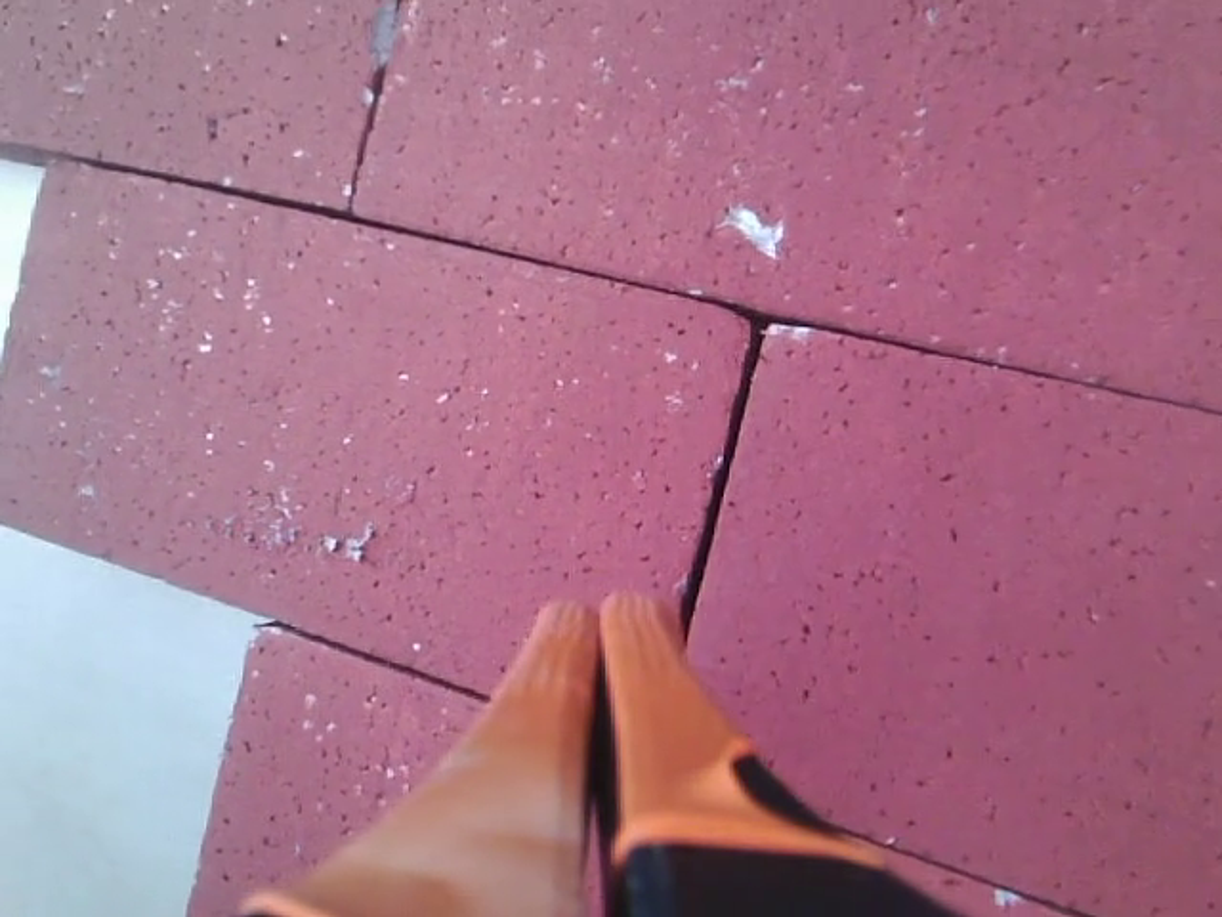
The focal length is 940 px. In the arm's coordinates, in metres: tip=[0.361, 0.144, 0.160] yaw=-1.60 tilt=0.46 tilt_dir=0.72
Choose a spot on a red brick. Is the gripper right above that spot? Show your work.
Red brick: at (961, 597)
Spot straight below the gripper: (755, 534)
Offset right in the picture ≈ 0.049 m
Offset up in the picture ≈ -0.012 m
Picture right, in the arm's axes = (cos(yaw), sin(yaw)) = (cos(-1.60), sin(-1.60)) = (-0.029, -1.000)
Picture up, in the arm's axes = (-sin(yaw), cos(yaw)) = (1.000, -0.029)
Move = offset right × picture right + offset up × picture up = 0.049 × (-0.029, -1.000) + (-0.012) × (1.000, -0.029) = (-0.013, -0.049) m
New position = tip + move = (0.361, 0.144) + (-0.013, -0.049) = (0.348, 0.095) m
Length of the move = √((-0.013)² + (-0.049)²) = 0.051 m
Lined up (within 0.02 m)? 0.051 ≥ 0.02, so no
